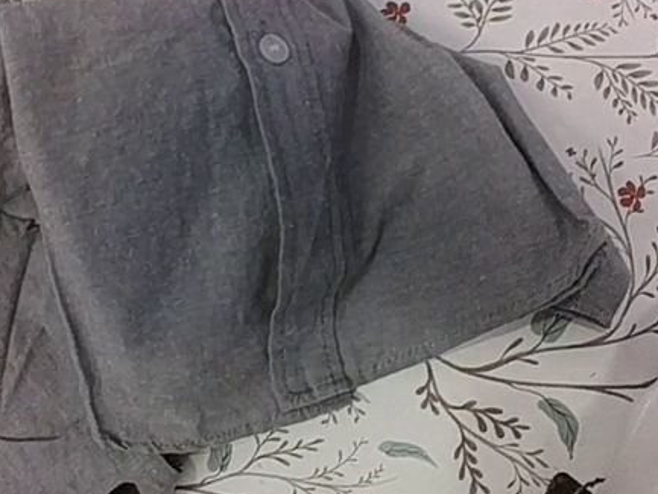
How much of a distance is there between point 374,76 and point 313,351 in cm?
10.7

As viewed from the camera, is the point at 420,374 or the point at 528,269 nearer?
the point at 528,269

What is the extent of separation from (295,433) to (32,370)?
0.14 m

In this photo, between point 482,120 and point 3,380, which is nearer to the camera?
point 482,120

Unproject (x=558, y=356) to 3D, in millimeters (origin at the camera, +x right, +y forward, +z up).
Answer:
(92, 190, -44)

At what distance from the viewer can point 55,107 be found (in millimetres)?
162

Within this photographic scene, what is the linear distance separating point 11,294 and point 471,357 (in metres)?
0.23

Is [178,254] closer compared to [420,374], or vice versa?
[178,254]

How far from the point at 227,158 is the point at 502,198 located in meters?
0.10

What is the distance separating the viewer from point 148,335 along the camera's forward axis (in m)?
0.18

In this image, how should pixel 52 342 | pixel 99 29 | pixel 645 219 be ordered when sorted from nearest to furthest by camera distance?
1. pixel 99 29
2. pixel 645 219
3. pixel 52 342

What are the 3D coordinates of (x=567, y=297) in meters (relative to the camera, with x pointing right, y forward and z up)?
(0.086, 0.173, -0.018)

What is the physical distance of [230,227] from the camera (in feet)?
0.59

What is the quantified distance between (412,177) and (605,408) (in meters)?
0.12

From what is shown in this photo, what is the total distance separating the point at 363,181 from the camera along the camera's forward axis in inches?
7.36

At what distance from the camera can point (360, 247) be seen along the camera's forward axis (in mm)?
191

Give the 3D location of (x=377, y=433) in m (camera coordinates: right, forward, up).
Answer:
(0.020, 0.203, -0.077)

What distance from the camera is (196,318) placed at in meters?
0.19

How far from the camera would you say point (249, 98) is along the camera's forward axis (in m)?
0.17

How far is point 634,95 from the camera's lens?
201 mm

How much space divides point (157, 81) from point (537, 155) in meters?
0.14

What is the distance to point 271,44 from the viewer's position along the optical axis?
172 mm

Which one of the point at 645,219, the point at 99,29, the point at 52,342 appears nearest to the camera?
the point at 99,29
